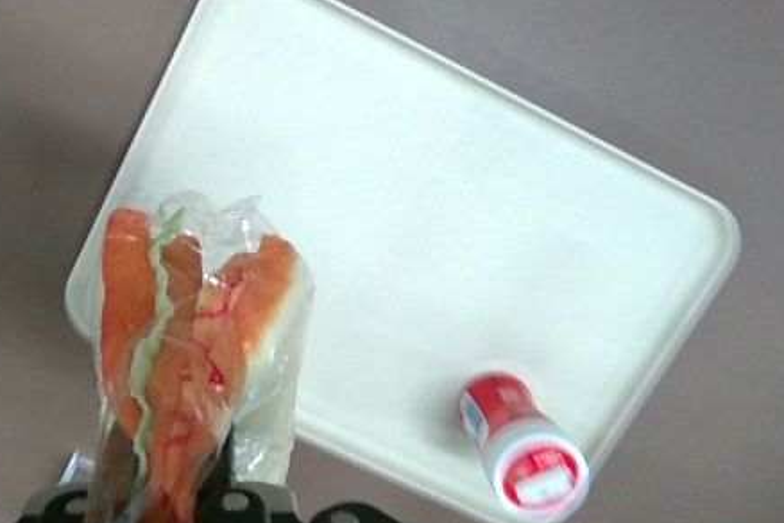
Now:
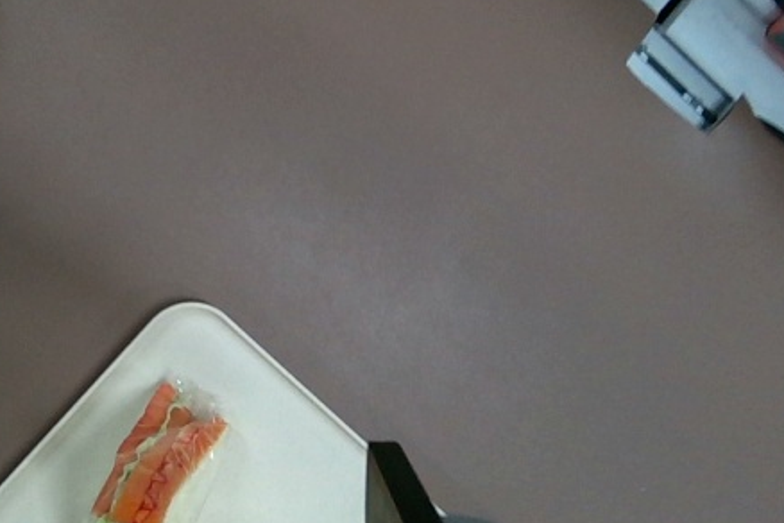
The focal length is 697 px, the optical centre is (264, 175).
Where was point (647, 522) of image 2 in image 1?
out of view
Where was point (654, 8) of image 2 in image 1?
out of view
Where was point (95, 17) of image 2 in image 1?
out of view
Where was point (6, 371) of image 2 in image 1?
[78, 91]
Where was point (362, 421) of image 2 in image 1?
[450, 48]
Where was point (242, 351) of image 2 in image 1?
[305, 7]
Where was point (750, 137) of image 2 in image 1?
out of view
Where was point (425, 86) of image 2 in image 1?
out of view
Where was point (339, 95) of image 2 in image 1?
out of view
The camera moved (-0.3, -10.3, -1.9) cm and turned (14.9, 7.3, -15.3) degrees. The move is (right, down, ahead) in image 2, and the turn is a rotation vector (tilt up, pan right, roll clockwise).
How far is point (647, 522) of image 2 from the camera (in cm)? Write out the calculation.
In image 1: out of view, so can't triangulate
Estimated depth ≈ 47.1 cm
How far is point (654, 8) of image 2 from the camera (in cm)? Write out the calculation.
In image 1: out of view, so can't triangulate
Estimated depth ≈ 50.2 cm
